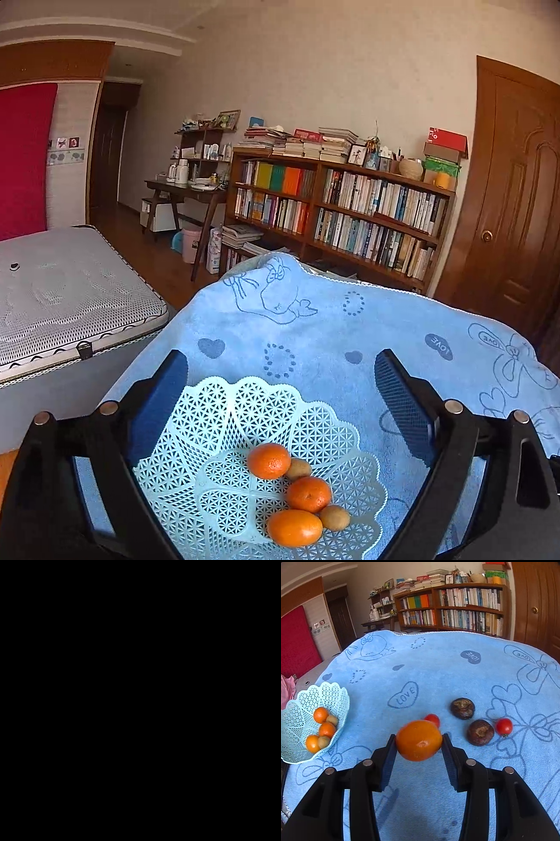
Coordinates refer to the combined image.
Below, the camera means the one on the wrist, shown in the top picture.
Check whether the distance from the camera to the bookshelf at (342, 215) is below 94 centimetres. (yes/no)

no

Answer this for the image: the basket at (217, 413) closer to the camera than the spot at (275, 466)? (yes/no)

no

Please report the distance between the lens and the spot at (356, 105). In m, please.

1.414 metres

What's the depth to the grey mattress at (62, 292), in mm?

923 millimetres

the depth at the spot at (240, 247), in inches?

79.7 inches

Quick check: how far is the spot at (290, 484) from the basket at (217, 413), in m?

0.101 metres

